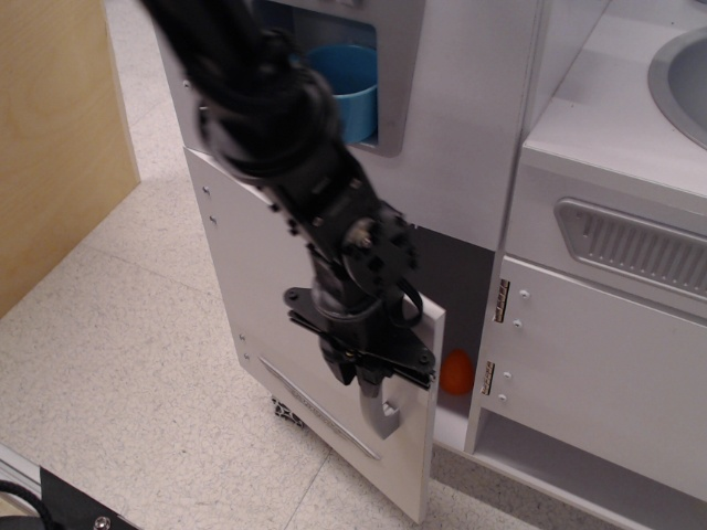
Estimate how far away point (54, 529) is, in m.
0.25
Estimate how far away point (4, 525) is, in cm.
25.6
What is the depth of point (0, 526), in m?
0.26
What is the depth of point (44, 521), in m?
0.26
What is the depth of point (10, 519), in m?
0.26
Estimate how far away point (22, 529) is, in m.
0.25
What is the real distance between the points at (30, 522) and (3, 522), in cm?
1.0
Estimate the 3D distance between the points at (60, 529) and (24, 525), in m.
0.01
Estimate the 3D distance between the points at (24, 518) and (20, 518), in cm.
0.2
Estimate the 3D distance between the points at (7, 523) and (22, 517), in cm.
0.6
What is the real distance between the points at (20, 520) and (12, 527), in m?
0.003
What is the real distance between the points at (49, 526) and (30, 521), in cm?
0.8
